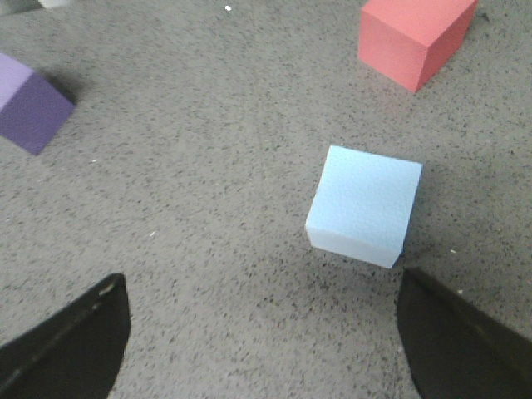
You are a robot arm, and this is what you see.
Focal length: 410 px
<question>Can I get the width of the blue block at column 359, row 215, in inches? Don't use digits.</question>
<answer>Two inches</answer>
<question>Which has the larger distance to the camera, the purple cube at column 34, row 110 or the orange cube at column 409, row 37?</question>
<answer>The purple cube</answer>
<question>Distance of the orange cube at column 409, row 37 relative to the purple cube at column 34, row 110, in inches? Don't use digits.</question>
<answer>Twelve inches</answer>
